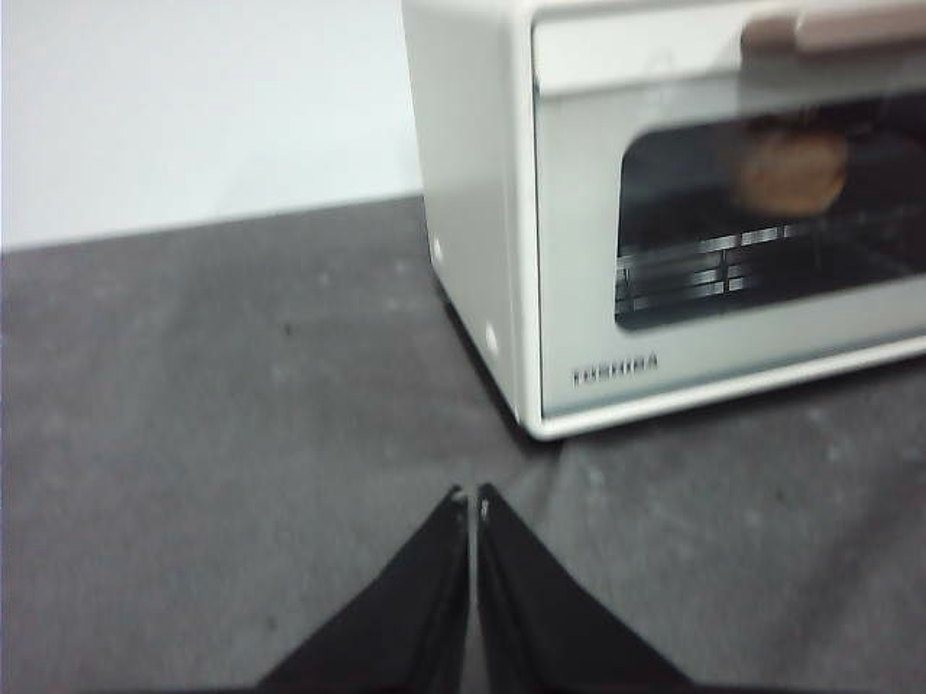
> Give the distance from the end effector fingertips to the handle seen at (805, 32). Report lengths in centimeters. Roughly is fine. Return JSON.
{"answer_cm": 18}
